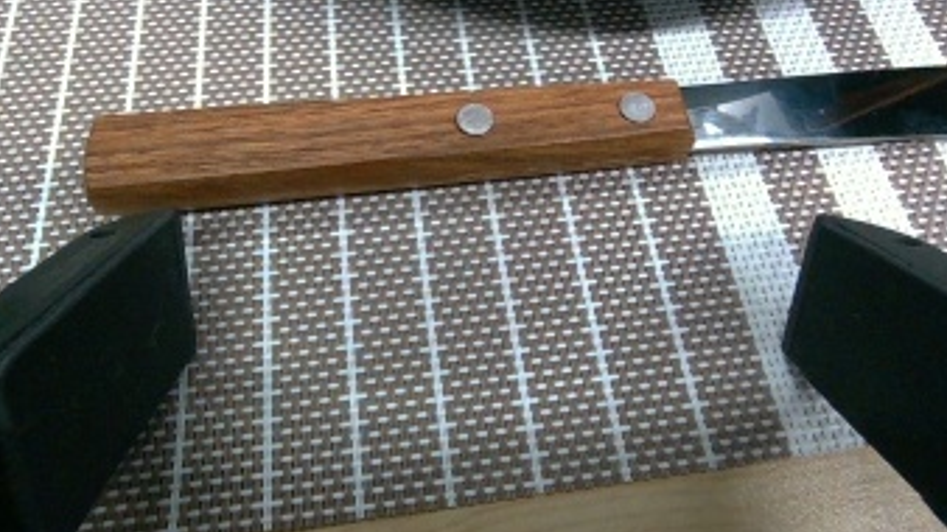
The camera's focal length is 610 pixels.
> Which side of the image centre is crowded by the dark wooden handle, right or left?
left
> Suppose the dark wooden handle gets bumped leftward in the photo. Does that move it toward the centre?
no
